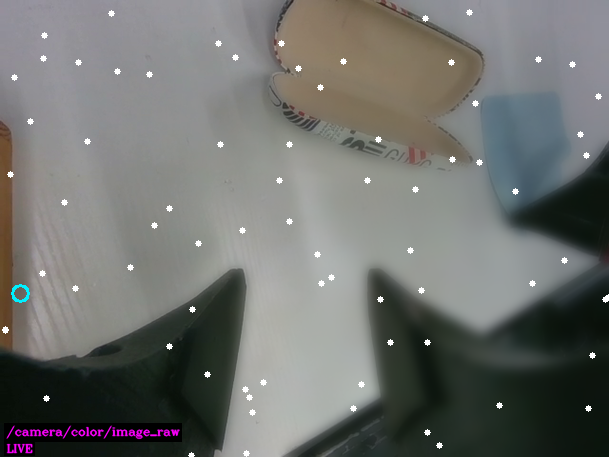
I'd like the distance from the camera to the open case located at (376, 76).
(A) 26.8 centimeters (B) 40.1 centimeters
(A)
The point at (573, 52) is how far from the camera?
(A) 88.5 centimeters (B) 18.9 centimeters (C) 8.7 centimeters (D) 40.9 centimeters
(D)
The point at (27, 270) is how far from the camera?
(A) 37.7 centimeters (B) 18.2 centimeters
(B)
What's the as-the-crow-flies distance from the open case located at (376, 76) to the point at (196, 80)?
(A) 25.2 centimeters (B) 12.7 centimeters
(B)
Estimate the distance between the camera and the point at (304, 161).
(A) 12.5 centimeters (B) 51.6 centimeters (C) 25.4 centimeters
(C)
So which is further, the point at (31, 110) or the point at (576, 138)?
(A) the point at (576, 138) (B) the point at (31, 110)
(A)
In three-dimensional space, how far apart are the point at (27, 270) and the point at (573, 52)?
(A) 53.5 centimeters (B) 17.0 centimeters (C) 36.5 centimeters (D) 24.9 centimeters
(A)
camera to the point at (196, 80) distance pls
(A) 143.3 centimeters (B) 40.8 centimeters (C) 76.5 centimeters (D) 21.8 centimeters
(D)
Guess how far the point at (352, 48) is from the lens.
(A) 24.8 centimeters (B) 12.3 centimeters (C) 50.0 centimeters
(A)
